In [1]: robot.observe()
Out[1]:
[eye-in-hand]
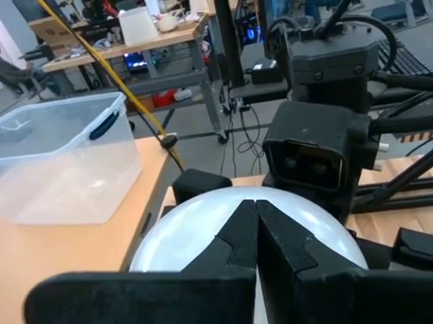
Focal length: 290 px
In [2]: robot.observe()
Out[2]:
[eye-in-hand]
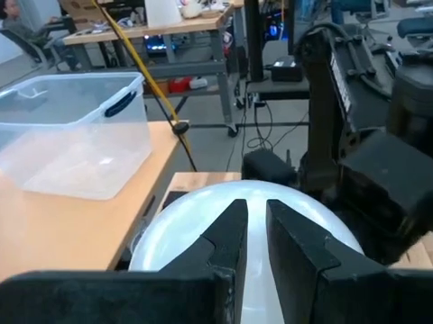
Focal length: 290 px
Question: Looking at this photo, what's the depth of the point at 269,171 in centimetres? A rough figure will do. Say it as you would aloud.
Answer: Twenty-three centimetres.

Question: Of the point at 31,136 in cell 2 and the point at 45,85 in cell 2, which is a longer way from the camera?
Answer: The point at 45,85 in cell 2.

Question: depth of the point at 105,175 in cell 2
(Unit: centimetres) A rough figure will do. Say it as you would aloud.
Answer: Eighty-three centimetres.

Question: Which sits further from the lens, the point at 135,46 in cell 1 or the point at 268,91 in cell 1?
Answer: The point at 135,46 in cell 1.

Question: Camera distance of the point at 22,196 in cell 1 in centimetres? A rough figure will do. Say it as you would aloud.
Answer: Eighty-four centimetres.

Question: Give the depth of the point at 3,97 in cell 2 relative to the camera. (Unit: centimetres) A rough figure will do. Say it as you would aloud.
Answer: Ninety-three centimetres.

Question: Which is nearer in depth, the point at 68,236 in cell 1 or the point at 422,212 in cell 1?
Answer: The point at 422,212 in cell 1.

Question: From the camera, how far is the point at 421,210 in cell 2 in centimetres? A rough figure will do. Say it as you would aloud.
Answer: Fifteen centimetres.

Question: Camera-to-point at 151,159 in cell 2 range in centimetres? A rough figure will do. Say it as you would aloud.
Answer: One hundred three centimetres.

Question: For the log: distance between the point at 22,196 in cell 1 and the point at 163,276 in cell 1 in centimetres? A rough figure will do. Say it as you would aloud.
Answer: Ninety-seven centimetres.

